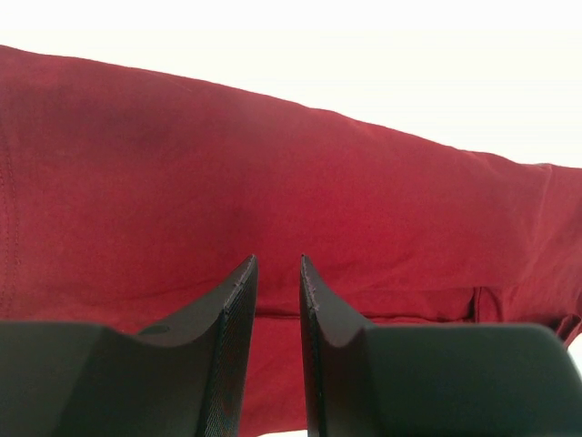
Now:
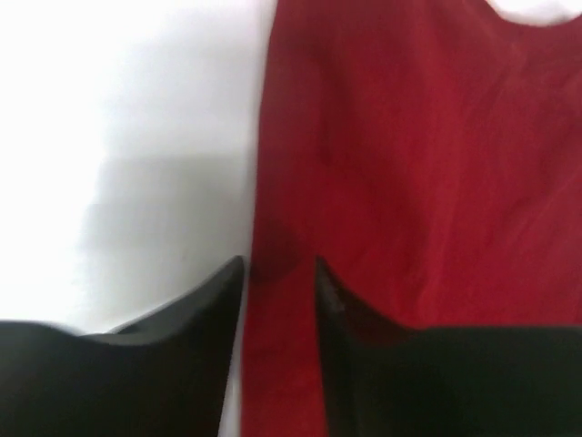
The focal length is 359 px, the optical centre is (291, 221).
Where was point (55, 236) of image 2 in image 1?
out of view
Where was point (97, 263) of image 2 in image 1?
out of view
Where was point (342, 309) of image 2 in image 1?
on the gripper
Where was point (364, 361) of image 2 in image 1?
on the gripper
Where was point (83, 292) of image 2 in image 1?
out of view
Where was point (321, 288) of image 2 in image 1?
on the gripper
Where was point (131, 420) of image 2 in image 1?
on the gripper
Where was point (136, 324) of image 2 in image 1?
on the gripper
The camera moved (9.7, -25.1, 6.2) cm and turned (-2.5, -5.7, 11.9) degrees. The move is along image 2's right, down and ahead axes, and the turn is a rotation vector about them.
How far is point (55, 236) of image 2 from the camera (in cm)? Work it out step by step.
Same point in image 1: out of view, so can't triangulate
Depth by eye ≈ 12.1 cm
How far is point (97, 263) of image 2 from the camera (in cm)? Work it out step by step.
Same point in image 1: out of view, so can't triangulate
Depth by eye ≈ 12.8 cm
